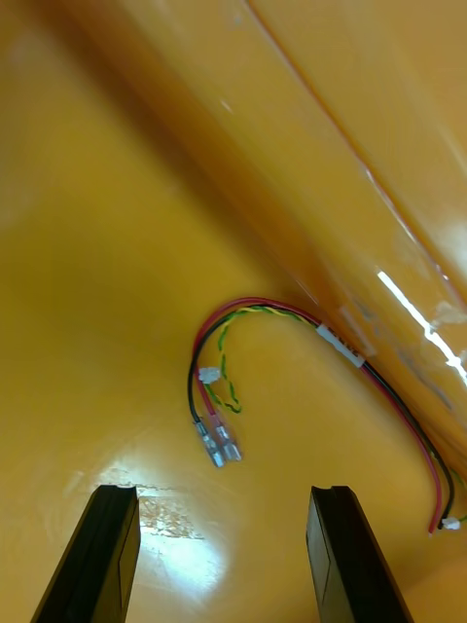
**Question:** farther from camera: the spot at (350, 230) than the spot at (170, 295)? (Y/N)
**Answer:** N

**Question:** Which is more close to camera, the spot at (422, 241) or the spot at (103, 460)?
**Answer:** The spot at (422, 241)

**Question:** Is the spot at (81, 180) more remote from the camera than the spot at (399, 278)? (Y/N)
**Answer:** Y

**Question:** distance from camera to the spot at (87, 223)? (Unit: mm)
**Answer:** 131 millimeters

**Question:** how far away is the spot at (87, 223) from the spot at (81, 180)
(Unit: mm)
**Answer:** 14 millimeters

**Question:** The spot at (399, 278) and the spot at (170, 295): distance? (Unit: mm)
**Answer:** 84 millimeters

